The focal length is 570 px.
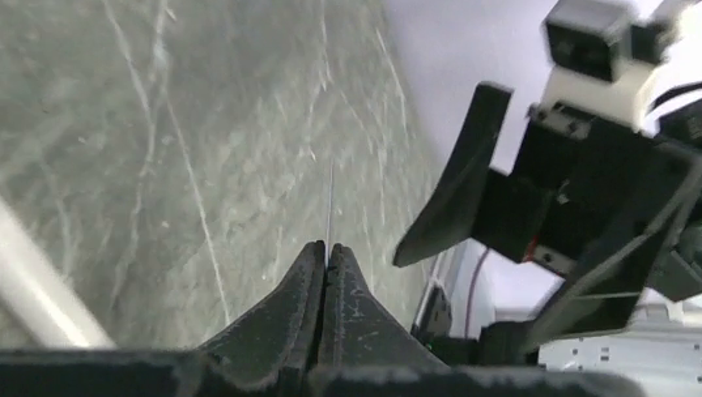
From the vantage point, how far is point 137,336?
13.14 inches

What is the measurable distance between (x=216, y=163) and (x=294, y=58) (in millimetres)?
147

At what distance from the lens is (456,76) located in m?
0.764

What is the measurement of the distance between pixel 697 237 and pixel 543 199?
0.133 m

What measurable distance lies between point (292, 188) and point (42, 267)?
0.249m

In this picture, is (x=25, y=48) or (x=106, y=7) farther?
(x=106, y=7)

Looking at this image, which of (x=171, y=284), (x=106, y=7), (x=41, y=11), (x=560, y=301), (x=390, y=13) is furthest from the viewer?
(x=390, y=13)

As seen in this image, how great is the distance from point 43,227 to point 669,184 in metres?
0.311

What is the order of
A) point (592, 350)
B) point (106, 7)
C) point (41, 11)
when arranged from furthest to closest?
1. point (592, 350)
2. point (106, 7)
3. point (41, 11)

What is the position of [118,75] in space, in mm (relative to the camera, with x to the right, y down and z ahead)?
(-137, -73, 331)

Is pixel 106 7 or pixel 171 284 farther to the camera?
pixel 171 284

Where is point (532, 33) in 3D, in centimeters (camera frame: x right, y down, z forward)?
(22.5, -20.5, 69.2)

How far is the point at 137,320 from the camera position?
334 millimetres

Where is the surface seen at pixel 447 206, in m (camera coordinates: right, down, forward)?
(0.055, 0.005, 0.320)

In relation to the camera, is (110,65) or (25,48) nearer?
(25,48)

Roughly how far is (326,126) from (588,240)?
0.287 metres

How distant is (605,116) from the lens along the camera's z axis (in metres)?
0.310

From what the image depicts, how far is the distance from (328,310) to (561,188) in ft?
0.866

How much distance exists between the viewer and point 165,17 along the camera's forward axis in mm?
366

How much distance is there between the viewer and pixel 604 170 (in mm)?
308

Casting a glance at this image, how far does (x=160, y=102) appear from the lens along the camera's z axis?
360 mm

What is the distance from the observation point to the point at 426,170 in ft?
2.552

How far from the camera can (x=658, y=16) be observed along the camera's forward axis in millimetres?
283
